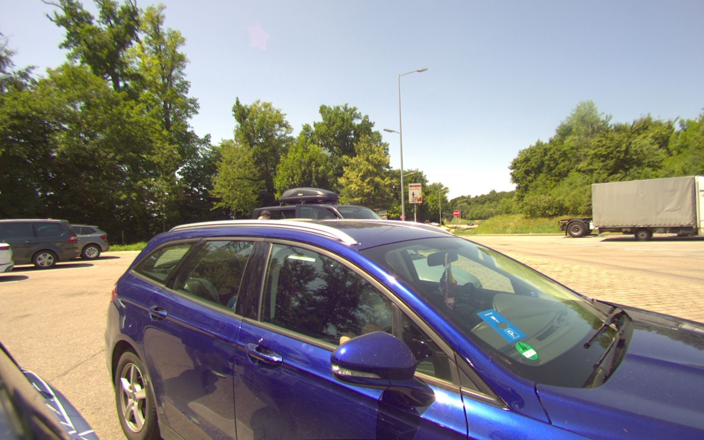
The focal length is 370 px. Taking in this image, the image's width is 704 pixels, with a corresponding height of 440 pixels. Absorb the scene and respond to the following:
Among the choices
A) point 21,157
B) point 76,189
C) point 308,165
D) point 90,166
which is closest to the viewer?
point 21,157

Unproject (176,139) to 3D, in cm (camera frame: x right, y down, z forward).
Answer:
(-1647, -742, 3547)

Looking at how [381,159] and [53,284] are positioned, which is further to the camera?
[381,159]

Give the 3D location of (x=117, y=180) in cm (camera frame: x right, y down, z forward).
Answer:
(-1627, -263, 2600)

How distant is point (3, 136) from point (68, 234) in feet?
43.4

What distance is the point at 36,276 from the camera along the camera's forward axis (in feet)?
35.8

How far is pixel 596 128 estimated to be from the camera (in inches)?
1649

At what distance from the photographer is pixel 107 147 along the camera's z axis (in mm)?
27954

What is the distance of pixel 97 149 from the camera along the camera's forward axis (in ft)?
88.8

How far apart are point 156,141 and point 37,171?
9.47 meters

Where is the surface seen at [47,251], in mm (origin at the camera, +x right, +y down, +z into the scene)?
(-10386, 1118, 12700)

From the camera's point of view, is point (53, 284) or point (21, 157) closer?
point (53, 284)

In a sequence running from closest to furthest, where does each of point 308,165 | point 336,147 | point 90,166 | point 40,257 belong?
point 40,257
point 90,166
point 308,165
point 336,147

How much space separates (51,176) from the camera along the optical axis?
80.2 feet

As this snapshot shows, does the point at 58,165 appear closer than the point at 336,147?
Yes

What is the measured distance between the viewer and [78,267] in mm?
13648

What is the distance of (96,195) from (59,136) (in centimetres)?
615

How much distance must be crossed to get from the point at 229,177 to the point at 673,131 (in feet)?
155

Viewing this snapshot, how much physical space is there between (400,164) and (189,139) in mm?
22353

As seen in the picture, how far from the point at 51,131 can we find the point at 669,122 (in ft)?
187

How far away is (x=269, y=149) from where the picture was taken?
5199cm

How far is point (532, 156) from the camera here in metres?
46.9

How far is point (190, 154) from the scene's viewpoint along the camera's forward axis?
131 ft
